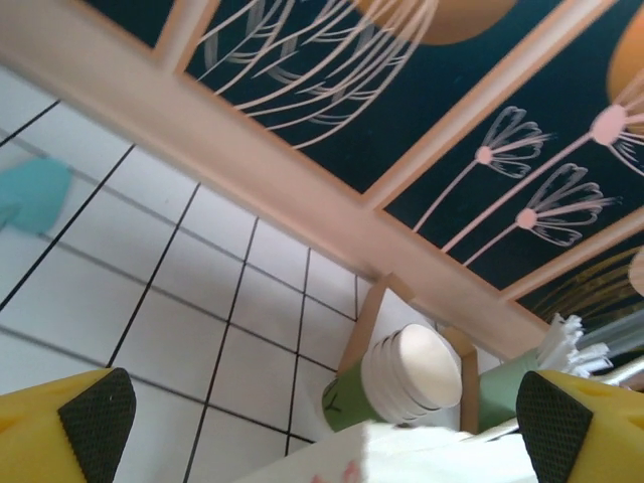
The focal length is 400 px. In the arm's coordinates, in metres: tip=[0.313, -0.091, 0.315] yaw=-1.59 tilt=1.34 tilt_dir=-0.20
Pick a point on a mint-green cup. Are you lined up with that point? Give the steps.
Mint-green cup: pixel (347, 407)
Spot straight below the gripper: below the image
Error right in the image: about 0.231 m
Error up in the image: about 0.150 m
Image right, in the arm's axes = (cos(yaw), sin(yaw)) = (cos(-1.59), sin(-1.59)) = (-0.019, -1.000)
Image up, in the arm's axes = (-sin(yaw), cos(yaw)) = (1.000, -0.019)
Move = error right * image right + error up * image up = 0.231 * (-0.019, -1.000) + 0.150 * (1.000, -0.019) = (0.146, -0.234) m
New position = tip + move = (0.313, -0.091) + (0.146, -0.234) = (0.459, -0.325) m
Length of the move = sqrt(0.146^2 + (-0.234)^2) = 0.276 m
Lined up (within 0.02 m)? 0.276 >= 0.02, so no
